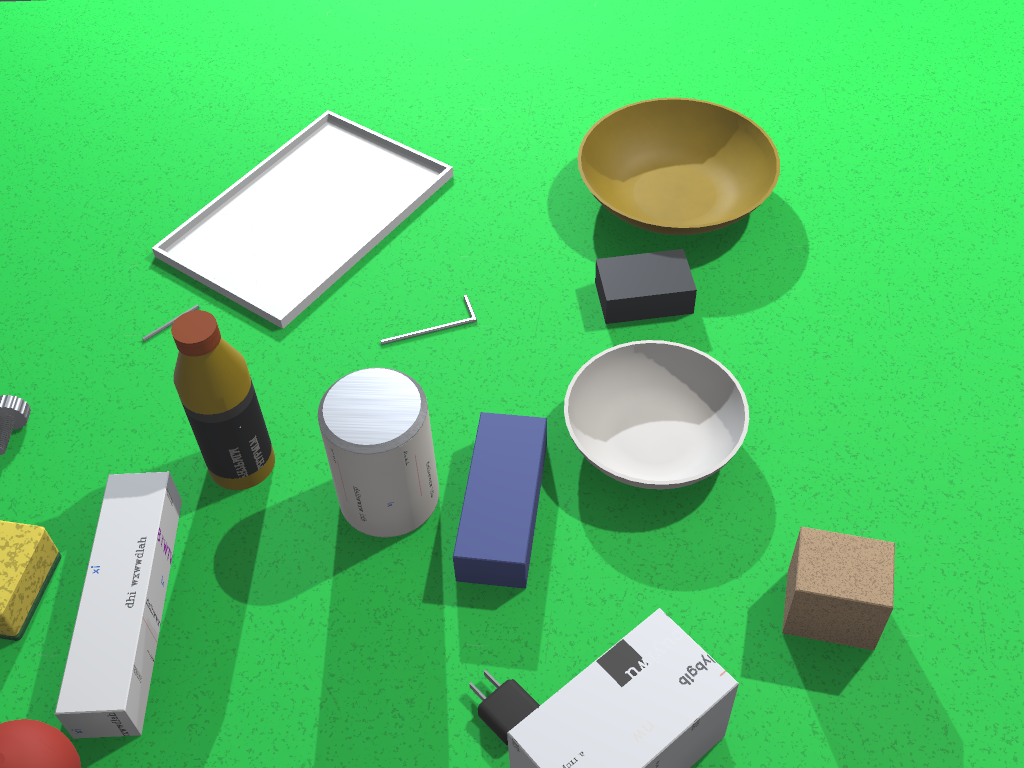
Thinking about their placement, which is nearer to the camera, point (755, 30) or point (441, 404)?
point (441, 404)

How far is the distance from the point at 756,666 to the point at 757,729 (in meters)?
0.044

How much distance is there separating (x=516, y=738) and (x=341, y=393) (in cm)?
26.1

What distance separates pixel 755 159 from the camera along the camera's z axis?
1.064 metres

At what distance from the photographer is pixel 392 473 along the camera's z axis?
786 mm

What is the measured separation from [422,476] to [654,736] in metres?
0.246

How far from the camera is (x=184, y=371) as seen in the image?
0.789m

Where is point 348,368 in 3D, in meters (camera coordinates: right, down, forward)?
(-0.133, -0.013, 0.952)

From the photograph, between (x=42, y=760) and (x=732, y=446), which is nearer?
(x=42, y=760)

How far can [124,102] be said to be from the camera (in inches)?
46.83

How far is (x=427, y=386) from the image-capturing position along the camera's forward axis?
938 millimetres

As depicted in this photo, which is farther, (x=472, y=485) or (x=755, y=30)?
(x=755, y=30)

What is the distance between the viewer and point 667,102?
43.15 inches

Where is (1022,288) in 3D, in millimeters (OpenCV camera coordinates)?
(430, -81, 987)

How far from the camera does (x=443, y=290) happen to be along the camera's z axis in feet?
3.299

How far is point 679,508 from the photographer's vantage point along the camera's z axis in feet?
2.809

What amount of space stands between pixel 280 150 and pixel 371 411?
431 millimetres
